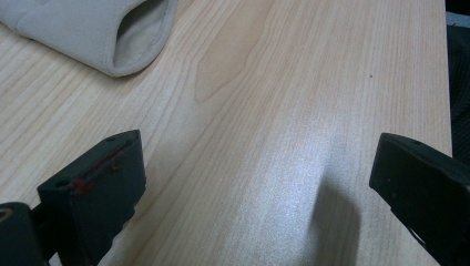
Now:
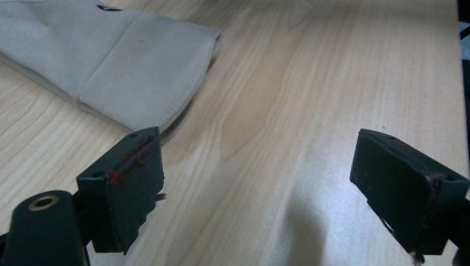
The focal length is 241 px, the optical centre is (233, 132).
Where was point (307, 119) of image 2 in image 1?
[292, 63]
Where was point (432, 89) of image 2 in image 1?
[418, 41]
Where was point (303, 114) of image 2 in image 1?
[287, 58]
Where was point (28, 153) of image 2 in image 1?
out of view
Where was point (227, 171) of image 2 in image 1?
[202, 113]
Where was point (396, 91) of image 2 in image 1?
[383, 41]
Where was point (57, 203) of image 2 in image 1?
on the gripper
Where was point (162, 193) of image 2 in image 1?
hidden
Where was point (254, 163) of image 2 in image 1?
[233, 106]
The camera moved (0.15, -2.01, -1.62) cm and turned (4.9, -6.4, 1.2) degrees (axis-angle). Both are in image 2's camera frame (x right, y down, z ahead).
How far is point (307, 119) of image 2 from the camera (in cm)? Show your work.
Same point in image 1: (292, 63)
Lens distortion: small
With the camera's turn undone = (292, 63) rotated by (-4.9, 6.4, -1.2) degrees = (319, 81)
Disparity in y = 81 − 119 = -38 px
Pixels from centre = 81 − 132 = -51 px
Depth = (focal length × move down − pixels from centre × move ahead) ÷ disparity = (241 × (-2.01) − (-51) × (-1.62)) ÷ (-38) = (-484.41 − 82.62) ÷ (-38) = -567.03 ÷ (-38) = 14.9 cm
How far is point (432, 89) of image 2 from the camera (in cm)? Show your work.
Same point in image 1: (418, 41)
Lens distortion: small
With the camera's turn undone = (418, 41) rotated by (-4.9, 6.4, -1.2) degrees = (456, 52)
Disparity in y = 52 − 89 = -37 px
Pixels from centre = 52 − 132 = -80 px
Depth = (focal length × move down − pixels from centre × move ahead) ÷ disparity = (241 × (-2.01) − (-80) × (-1.62)) ÷ (-37) = (-484.41 − 129.6) ÷ (-37) = -614.01 ÷ (-37) = 16.6 cm
